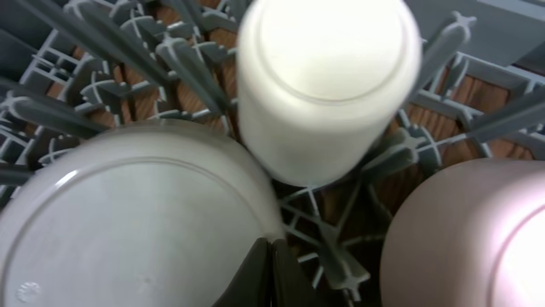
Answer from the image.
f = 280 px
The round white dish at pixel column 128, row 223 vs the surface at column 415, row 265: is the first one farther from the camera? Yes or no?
no
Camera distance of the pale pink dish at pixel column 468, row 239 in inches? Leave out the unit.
3.7
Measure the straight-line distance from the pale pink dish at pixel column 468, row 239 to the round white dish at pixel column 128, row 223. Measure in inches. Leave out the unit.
4.4
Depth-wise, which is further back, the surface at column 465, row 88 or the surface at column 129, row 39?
surface at column 465, row 88
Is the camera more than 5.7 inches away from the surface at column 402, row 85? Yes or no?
no
